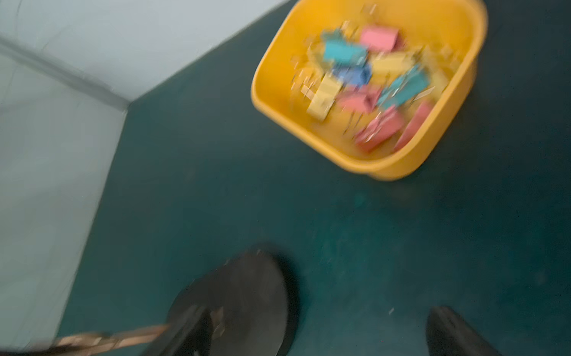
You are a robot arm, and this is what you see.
[request] I want the one farther from the camera, point <66, 80> or point <396, 86>.
[reply] Point <66, 80>.
[request] Do you think point <410, 113> or point <413, 325> is closer to the camera?
[reply] I'd say point <413, 325>.
[request] Camera distance of point <383, 259> in centimetres?
[reply] Somewhere near 23.7 cm.
[request] More than 80 cm between the camera and point <302, 18>? True or false?
[reply] false
[request] i need the depth for point <271, 219>
Give it in centimetres.
[reply] Its depth is about 34.1 cm.
